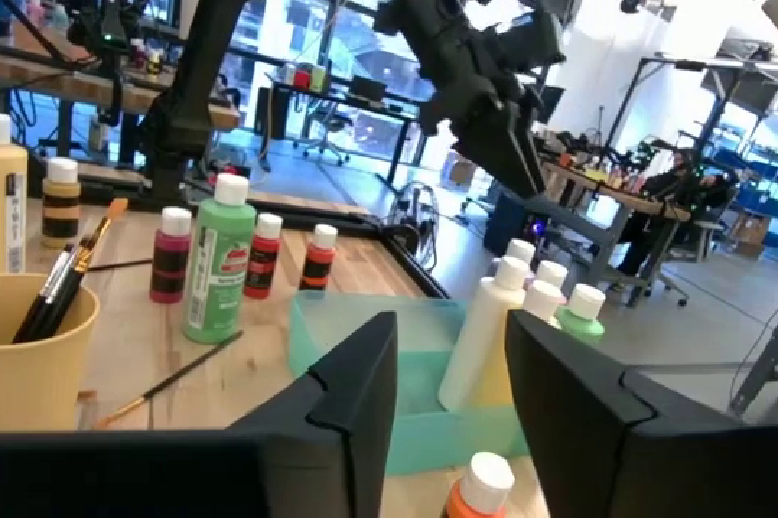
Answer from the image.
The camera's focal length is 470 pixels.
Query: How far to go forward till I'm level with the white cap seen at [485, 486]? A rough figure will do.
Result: The white cap seen at [485, 486]: 101 mm.
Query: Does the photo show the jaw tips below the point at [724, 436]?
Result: No.
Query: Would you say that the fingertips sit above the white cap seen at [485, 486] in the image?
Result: Yes.
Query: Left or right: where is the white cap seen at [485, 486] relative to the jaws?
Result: Right.
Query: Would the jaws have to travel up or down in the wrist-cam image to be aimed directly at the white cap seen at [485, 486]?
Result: Shift down.
